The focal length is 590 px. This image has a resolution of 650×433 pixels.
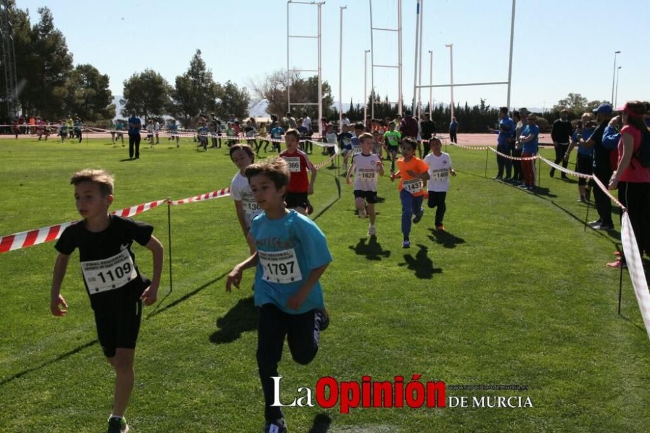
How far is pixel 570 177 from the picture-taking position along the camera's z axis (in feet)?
65.9

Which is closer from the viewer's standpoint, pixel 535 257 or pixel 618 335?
pixel 618 335

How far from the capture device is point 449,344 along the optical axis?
18.5ft

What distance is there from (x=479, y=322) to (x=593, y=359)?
4.07ft

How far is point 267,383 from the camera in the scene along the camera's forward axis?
13.1 feet

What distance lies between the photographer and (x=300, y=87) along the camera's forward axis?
7681 centimetres

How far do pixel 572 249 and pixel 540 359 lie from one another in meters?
4.93

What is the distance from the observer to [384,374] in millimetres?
4953

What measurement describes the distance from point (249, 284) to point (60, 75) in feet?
253

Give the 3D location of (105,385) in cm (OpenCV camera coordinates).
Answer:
(-179, 138, 479)

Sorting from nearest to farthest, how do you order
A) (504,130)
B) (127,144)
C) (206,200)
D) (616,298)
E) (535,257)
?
(616,298) → (535,257) → (206,200) → (504,130) → (127,144)

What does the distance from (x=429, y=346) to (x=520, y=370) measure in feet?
2.87

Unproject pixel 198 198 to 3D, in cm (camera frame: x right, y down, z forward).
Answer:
(-214, -30, 991)

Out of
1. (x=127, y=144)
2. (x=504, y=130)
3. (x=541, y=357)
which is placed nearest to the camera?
(x=541, y=357)

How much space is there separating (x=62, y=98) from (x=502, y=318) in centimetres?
7697

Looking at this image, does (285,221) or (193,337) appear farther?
(193,337)

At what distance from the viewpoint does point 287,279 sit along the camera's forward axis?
413cm

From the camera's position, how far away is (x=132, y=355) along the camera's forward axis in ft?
13.4

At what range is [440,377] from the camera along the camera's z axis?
4.91 m

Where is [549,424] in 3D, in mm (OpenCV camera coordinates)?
(1597, 1477, 4172)

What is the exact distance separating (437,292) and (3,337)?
4820 mm

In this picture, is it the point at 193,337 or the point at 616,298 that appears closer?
the point at 193,337

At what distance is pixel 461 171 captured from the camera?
75.0ft
